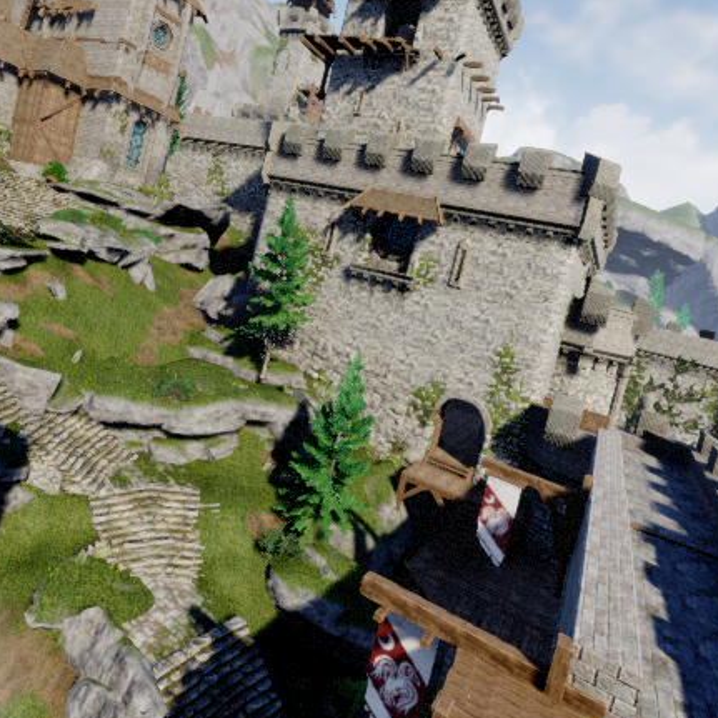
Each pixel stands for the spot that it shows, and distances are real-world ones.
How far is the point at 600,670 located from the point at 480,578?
1665 centimetres

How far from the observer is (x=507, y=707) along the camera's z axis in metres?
8.46

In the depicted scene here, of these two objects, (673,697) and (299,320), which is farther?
(299,320)

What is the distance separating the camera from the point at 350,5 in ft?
122

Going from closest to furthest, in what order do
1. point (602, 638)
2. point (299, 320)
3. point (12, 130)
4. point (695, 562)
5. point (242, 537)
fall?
point (602, 638)
point (695, 562)
point (242, 537)
point (299, 320)
point (12, 130)

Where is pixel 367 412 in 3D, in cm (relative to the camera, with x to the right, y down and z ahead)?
(43, 290, 3179)

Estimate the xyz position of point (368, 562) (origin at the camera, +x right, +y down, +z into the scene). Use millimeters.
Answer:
(399, 9161, 26123)

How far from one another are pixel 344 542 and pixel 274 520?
3.45 metres

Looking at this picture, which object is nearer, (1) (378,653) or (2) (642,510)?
(1) (378,653)

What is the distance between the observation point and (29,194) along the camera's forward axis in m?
32.9

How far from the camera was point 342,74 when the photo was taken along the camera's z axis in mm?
37709

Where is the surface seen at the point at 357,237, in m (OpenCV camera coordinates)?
(-0.14, -7.60, 32.07)

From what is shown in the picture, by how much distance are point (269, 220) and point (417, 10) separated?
62.7ft

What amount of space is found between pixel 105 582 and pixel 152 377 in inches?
426

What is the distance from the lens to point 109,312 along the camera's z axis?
2958 centimetres

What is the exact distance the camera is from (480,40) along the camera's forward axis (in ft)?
120

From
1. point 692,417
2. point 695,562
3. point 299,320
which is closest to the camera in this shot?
point 695,562

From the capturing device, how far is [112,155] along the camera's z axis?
123 feet

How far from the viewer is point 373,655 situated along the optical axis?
420 inches

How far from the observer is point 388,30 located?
37.0 meters

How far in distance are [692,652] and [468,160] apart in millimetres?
23315

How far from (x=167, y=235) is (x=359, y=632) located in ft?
97.6

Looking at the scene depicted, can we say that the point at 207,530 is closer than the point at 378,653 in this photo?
No
